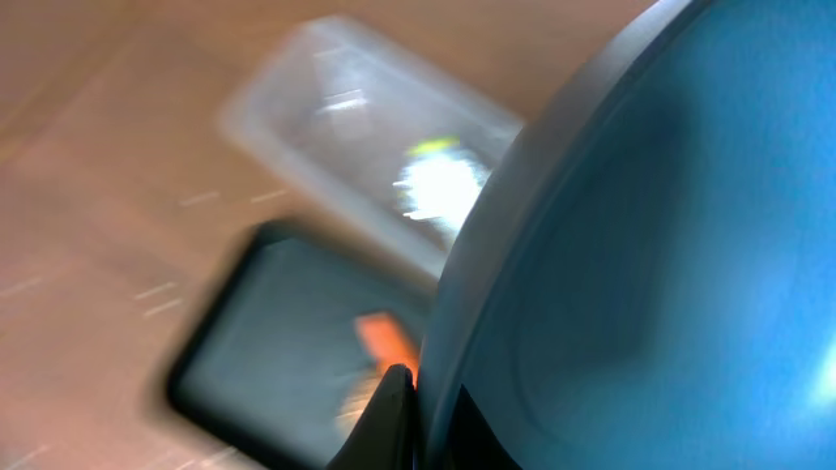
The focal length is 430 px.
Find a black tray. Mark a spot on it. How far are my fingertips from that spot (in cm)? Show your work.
Where the fingertips would meet: at (417, 385), depth ≈ 9.5 cm
Black tray: at (289, 353), depth ≈ 39.3 cm
Ahead = object depth - fingertip depth = 39.3 - 9.5 = 29.8 cm
Right of the fingertips ≈ -12.2 cm
Down from the fingertips ≈ 7.6 cm
Total distance = sqrt(ahead^2 + right^2 + down^2) = sqrt(29.8^2 + (-12.2)^2 + 7.6^2) = 33.1 cm
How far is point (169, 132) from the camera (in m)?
0.450
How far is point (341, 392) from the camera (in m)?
0.385
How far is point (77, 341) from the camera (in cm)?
39.4
